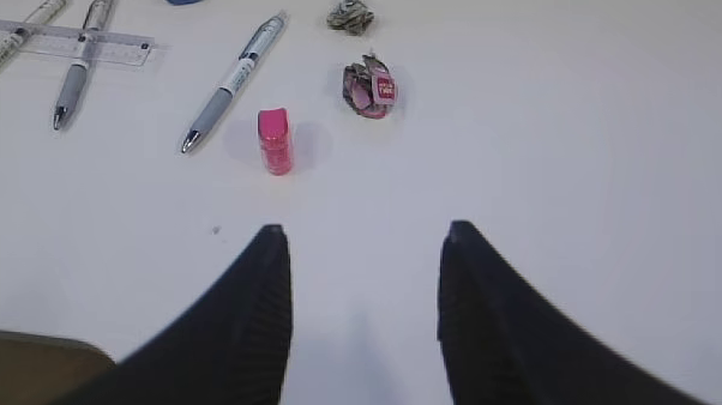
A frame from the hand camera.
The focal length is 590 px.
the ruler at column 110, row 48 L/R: left
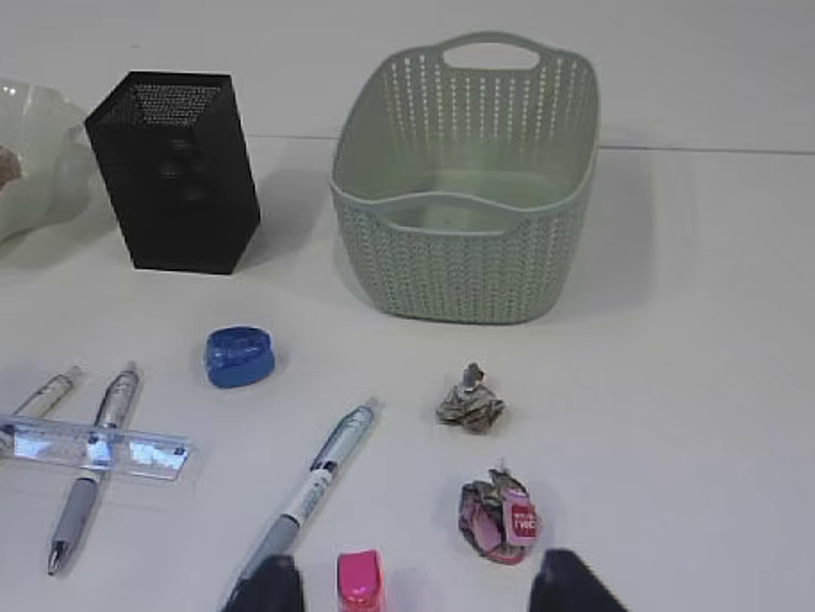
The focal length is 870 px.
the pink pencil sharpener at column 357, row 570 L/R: left
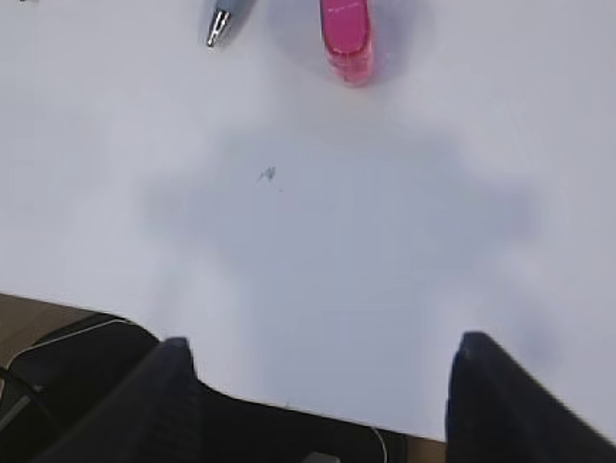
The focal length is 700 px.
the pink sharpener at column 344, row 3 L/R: right
